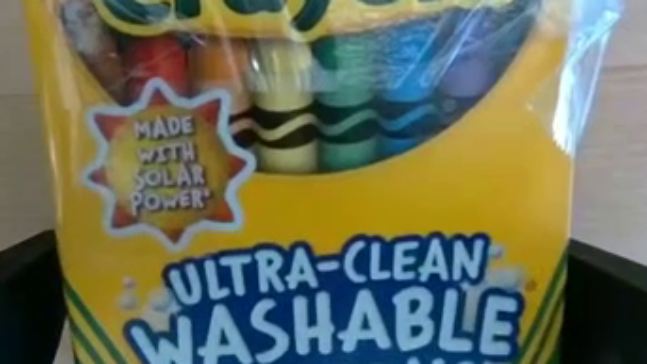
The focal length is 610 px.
| camera depth of the spot at (x=419, y=166) (m) | 0.081 |
| line length the spot at (x=419, y=166) to the crayon box at (x=315, y=166) (m) | 0.013 |
| distance camera to the crayon box at (x=315, y=166) (m) | 0.078 |
| the spot at (x=427, y=347) to the spot at (x=395, y=289) dist (m) | 0.010 |
